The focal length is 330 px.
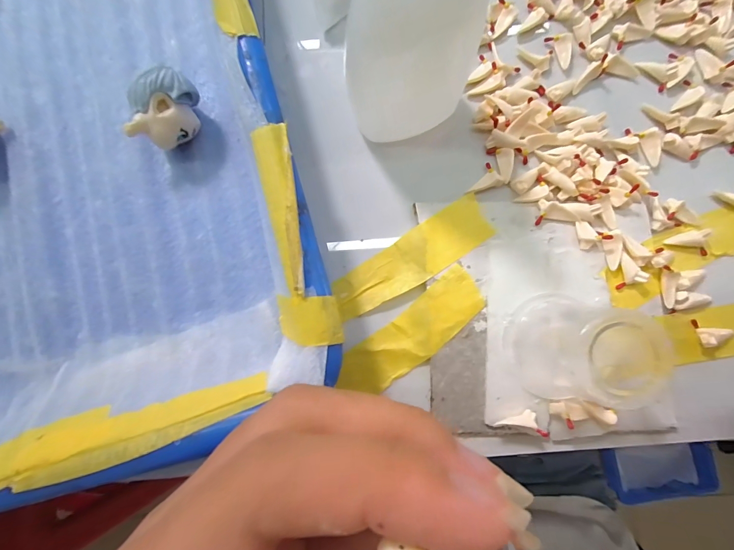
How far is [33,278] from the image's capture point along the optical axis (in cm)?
12.6

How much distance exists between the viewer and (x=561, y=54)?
14.5cm

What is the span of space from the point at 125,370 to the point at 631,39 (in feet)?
0.818

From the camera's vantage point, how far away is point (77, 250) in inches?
5.12

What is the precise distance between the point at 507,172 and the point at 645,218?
0.059 m

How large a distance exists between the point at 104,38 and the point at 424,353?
186 millimetres

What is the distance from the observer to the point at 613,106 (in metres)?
0.145

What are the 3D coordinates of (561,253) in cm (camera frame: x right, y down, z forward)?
(7.6, -0.8, 13.1)

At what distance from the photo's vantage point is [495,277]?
0.130 meters

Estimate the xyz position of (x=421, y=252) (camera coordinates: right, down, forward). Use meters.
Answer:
(0.022, -0.009, 0.132)

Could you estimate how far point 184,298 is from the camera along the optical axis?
129 millimetres

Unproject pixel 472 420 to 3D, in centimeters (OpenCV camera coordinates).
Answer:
(4.0, 5.5, 12.6)

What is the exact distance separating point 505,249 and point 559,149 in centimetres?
5.0

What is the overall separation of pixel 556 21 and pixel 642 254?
11.0cm

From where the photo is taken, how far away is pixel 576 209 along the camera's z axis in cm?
13.2

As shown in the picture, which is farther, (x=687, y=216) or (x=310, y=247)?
(x=687, y=216)

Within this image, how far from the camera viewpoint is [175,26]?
0.475ft

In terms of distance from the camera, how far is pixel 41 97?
0.446 feet

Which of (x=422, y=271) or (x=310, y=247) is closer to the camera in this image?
(x=310, y=247)

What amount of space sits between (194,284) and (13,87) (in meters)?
0.111
